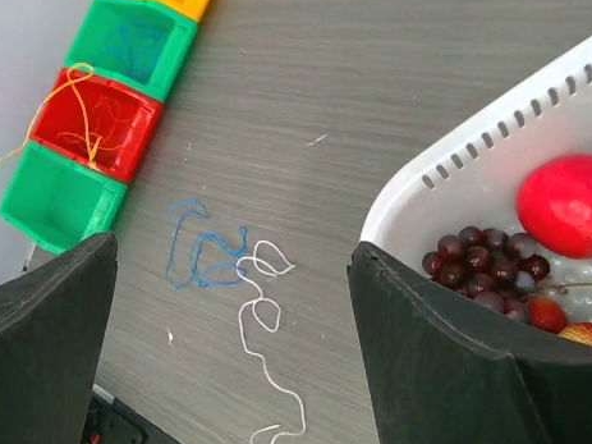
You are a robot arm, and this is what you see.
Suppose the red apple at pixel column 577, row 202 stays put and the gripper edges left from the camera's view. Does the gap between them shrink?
No
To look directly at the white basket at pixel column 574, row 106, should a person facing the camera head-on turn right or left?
Left
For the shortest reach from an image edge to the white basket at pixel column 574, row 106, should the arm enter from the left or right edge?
Right
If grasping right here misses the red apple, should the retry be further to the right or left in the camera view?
Right
